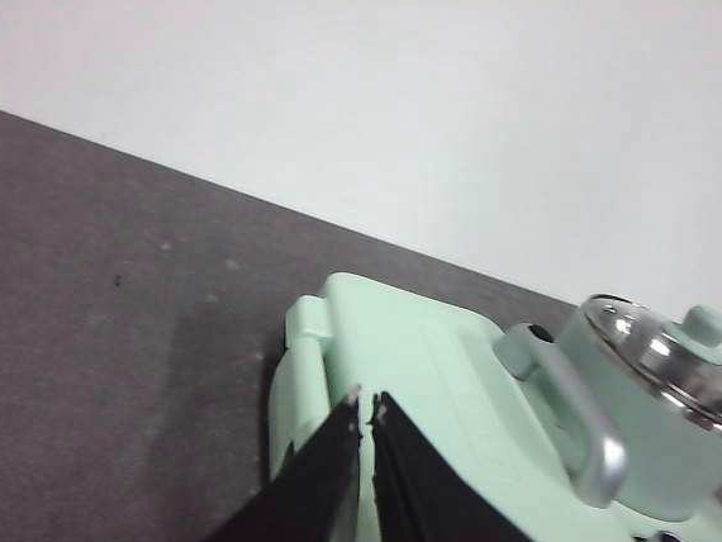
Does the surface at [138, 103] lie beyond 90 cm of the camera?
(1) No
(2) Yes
(1)

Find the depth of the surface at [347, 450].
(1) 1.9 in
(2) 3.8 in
(2)

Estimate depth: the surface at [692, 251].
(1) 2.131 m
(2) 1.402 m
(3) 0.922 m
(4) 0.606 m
(3)

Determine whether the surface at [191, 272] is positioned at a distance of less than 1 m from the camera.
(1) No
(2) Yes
(2)

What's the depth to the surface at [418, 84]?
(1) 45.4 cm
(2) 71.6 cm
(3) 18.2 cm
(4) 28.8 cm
(2)

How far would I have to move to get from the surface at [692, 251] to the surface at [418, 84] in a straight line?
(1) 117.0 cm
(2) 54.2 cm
(2)

